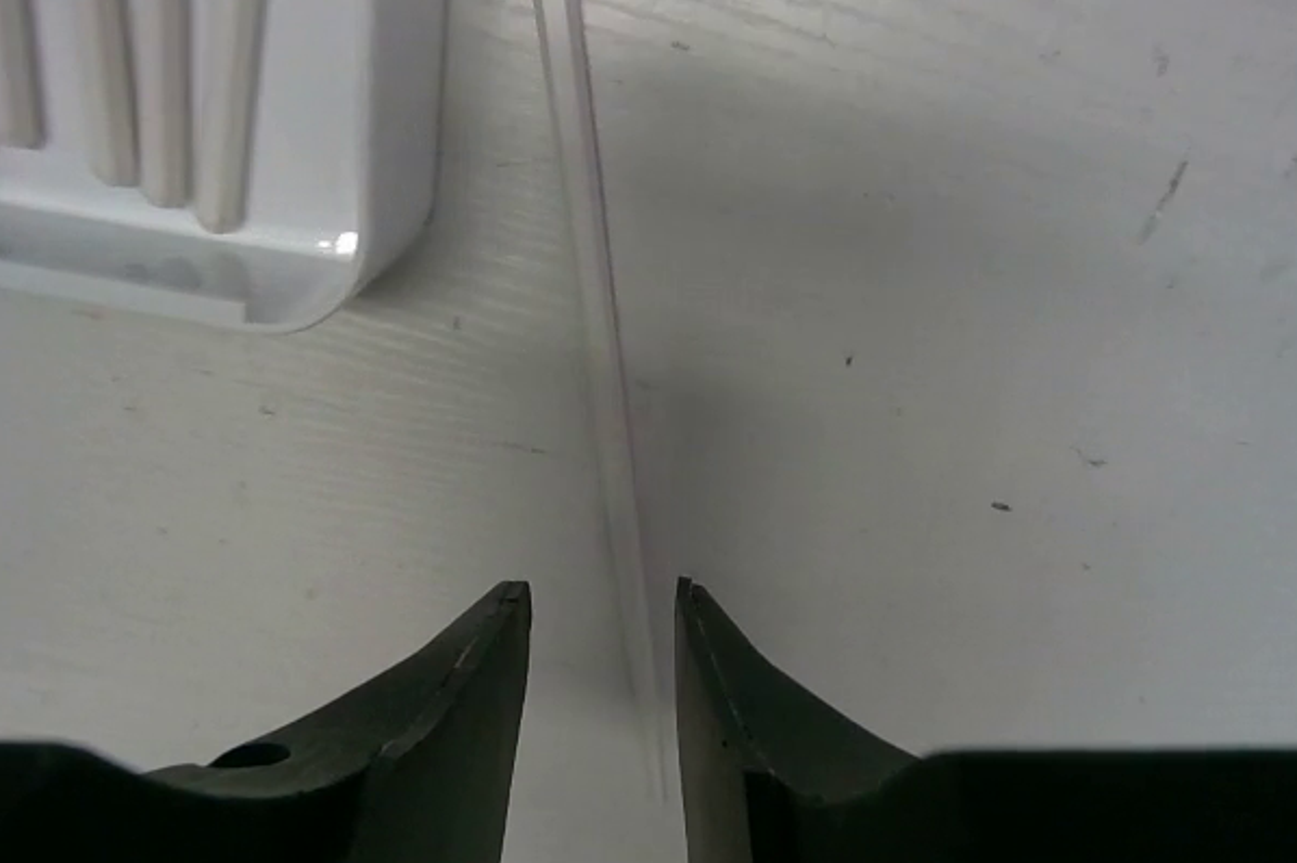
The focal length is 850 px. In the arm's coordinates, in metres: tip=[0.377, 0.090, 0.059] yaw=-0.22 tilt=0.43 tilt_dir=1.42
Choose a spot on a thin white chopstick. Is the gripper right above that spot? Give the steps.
Thin white chopstick: at (237, 107)
Spot straight below the gripper: (615, 488)
Error right in the picture ≈ -0.069 m
Error up in the picture ≈ 0.078 m
Picture right, in the arm's axes = (cos(yaw), sin(yaw)) = (cos(-0.22), sin(-0.22)) = (0.976, -0.218)
Picture up, in the arm's axes = (-sin(yaw), cos(yaw)) = (0.218, 0.976)
Move = error right × picture right + error up × picture up = -0.069 × (0.976, -0.218) + 0.078 × (0.218, 0.976) = (-0.050, 0.091) m
Target = tip + move = (0.377, 0.090) + (-0.050, 0.091) = (0.327, 0.181) m
Length of the move = √((-0.050)² + 0.091²) = 0.104 m
Lined up (within 0.02 m)? 0.104 ≥ 0.02, so no
